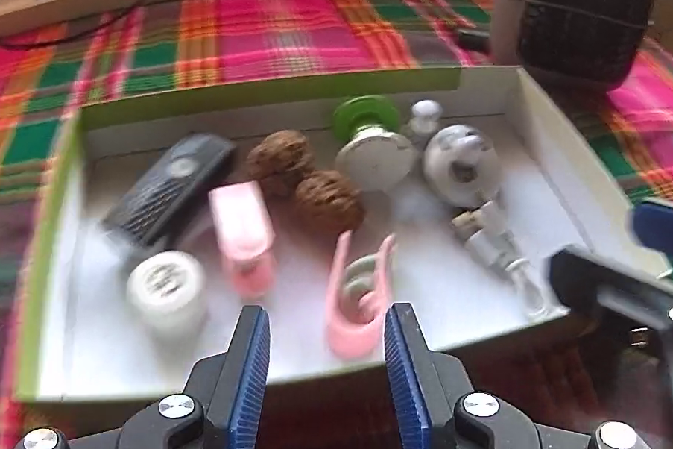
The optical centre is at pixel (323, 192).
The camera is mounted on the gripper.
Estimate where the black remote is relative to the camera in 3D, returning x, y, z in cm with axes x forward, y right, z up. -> (17.8, -6.2, 0.3)
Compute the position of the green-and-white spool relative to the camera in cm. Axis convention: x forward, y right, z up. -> (19.0, 1.9, 2.5)
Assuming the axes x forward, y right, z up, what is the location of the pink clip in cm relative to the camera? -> (16.4, 1.1, -3.6)
